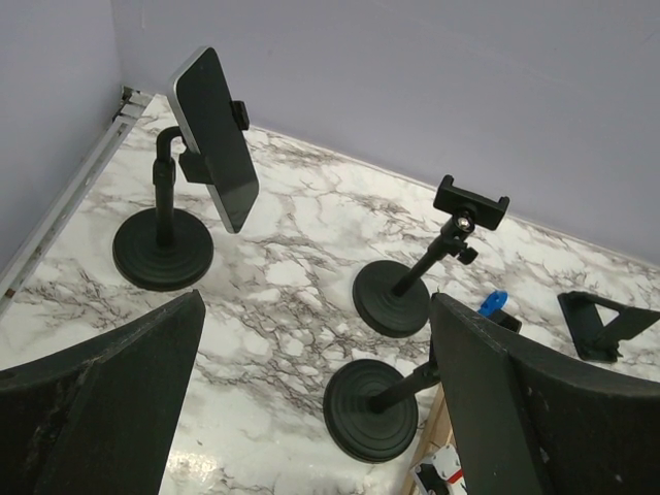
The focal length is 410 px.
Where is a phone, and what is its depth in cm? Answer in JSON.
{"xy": [200, 98], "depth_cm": 29.7}
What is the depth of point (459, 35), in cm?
51.8
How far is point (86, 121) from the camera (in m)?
0.548
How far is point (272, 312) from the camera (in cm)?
49.0
